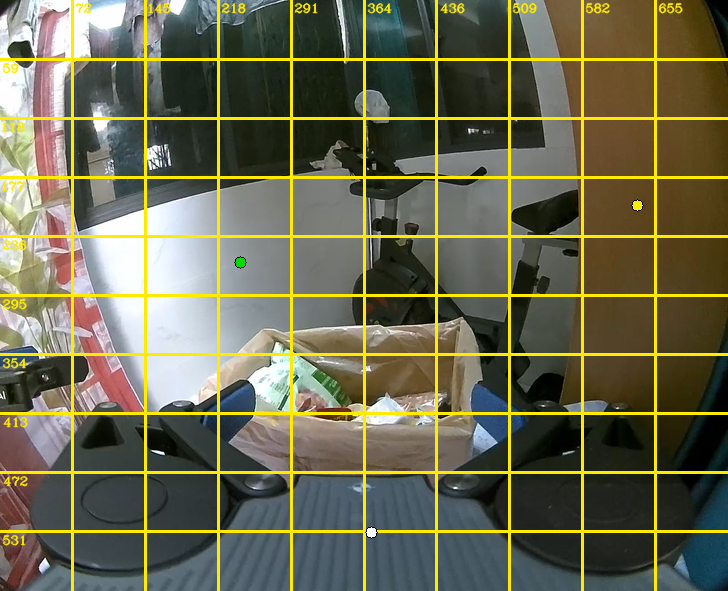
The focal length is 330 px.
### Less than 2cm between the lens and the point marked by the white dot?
no

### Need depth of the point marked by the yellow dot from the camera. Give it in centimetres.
about 38.3cm

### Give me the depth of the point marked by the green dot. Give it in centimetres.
about 131.6cm

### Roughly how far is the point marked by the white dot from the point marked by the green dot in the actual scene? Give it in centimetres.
about 137.5cm

